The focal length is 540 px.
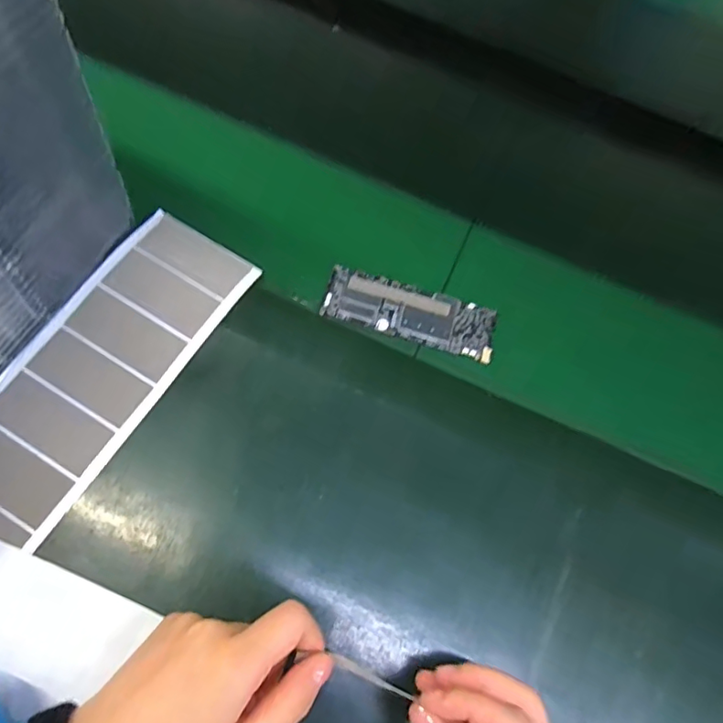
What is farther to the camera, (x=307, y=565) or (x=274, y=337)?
(x=274, y=337)

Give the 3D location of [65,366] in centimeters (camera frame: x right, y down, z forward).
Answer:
(-19.7, 0.4, 34.6)

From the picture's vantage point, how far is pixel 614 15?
0.924m

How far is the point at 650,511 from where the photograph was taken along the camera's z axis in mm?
355

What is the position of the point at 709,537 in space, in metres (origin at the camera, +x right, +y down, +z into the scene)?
(0.226, 0.117, 0.361)

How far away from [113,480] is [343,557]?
14.5 cm

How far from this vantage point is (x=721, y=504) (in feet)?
1.198

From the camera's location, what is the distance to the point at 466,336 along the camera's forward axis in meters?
0.398

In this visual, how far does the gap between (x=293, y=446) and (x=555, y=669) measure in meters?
0.200

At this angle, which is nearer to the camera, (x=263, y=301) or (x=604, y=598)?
(x=604, y=598)

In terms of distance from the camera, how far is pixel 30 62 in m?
0.254

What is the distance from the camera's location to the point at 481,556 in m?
0.319

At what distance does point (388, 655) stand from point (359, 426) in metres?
0.136

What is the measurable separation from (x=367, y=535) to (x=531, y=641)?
0.365 feet

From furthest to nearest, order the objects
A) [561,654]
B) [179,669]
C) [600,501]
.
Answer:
[600,501]
[561,654]
[179,669]

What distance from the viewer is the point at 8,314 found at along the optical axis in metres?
0.302

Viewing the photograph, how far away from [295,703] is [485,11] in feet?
3.426

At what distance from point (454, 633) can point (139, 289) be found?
0.985 feet

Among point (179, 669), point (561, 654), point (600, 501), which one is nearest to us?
point (179, 669)

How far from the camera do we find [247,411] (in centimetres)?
33.6

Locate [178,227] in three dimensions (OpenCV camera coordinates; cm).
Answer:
(-13.4, -9.6, 39.7)

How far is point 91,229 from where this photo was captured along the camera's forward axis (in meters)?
0.341
